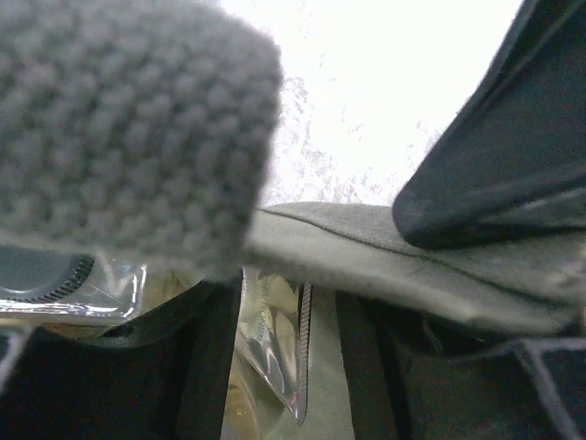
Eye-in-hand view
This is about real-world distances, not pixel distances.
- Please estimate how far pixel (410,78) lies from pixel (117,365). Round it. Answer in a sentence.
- As the crow flies, pixel (410,78) to pixel (117,365) is 35 cm.
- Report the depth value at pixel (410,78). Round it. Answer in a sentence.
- Pixel (410,78) appears at a camera distance of 33 cm.
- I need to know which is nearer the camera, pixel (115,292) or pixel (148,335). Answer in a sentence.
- Comparing pixel (115,292) and pixel (148,335), the smaller distance from the camera belongs to pixel (148,335).
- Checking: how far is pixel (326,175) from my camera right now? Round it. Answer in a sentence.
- The distance between the camera and pixel (326,175) comes out to 33 cm.
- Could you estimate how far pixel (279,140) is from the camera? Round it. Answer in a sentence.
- Looking through the camera, pixel (279,140) is about 31 cm away.
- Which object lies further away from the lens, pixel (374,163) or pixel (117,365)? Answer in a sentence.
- From the camera's viewpoint, the farther of pixel (374,163) and pixel (117,365) is pixel (374,163).
